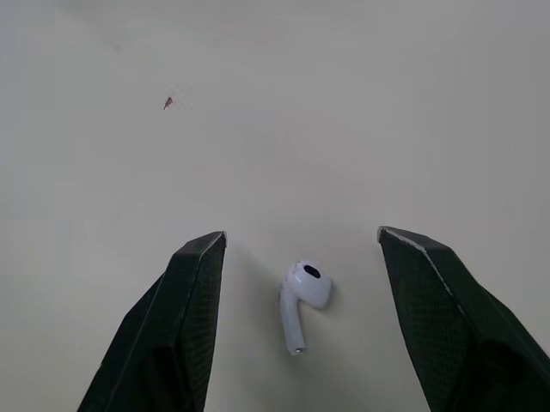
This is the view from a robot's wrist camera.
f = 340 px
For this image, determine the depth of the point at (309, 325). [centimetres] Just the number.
10.6
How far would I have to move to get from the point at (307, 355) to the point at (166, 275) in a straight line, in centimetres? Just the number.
5.6
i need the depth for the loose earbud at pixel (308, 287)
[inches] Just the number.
4.2
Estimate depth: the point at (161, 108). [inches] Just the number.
6.2
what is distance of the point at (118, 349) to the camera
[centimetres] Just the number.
6.0
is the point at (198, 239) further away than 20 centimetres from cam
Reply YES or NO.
NO
